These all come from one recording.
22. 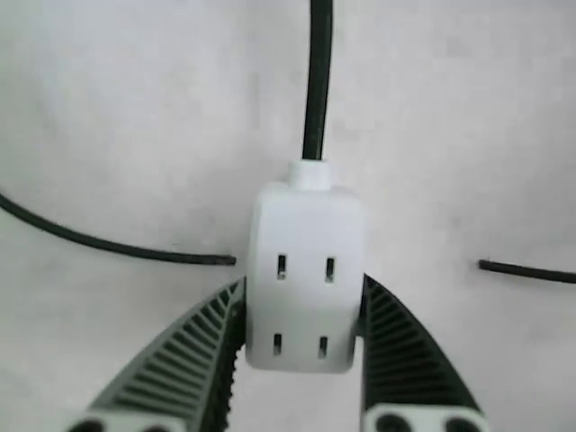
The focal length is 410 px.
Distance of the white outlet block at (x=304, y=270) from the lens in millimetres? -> 104
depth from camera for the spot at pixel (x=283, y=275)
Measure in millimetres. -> 106
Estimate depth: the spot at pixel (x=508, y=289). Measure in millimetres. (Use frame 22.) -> 146
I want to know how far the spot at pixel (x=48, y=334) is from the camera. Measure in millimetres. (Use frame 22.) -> 158
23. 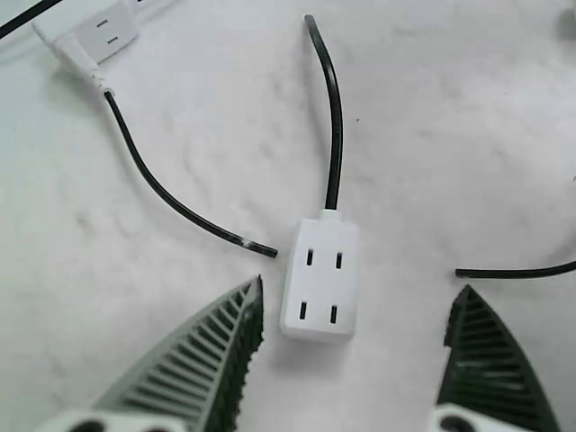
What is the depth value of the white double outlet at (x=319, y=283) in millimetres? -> 163
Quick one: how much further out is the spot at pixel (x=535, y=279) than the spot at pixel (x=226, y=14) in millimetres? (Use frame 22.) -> 26
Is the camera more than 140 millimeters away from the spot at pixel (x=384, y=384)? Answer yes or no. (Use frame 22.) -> No.
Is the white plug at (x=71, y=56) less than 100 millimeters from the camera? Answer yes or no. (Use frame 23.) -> No.
